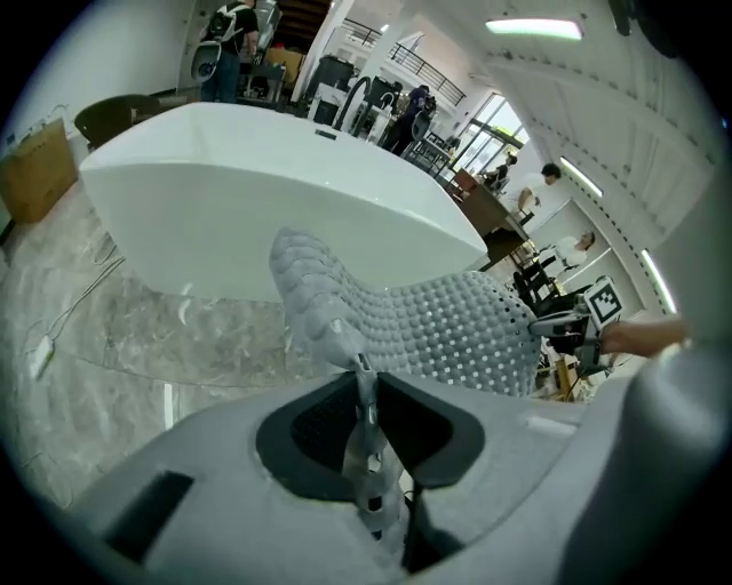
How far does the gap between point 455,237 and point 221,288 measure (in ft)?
2.866

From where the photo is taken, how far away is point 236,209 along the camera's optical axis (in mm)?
312

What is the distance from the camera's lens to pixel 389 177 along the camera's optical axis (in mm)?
925

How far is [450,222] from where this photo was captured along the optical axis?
828 millimetres

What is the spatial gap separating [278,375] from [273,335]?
16.1 centimetres

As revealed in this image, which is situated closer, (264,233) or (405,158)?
(264,233)

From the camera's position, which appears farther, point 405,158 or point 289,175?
point 405,158

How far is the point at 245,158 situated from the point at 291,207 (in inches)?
27.88

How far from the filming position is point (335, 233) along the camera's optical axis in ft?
1.439

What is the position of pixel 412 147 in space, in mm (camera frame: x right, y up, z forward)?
(886, 2699, 2676)

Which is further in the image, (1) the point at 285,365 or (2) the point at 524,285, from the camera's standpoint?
(2) the point at 524,285

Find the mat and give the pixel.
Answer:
(435, 326)

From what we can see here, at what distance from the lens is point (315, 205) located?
35.2 centimetres

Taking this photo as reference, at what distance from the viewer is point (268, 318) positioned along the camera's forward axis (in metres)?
0.665

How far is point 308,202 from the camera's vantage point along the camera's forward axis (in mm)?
345

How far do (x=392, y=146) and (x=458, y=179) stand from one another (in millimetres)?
1891

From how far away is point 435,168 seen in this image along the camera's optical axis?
3053mm

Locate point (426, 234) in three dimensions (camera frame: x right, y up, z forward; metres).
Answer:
(0.184, 0.168, 0.498)
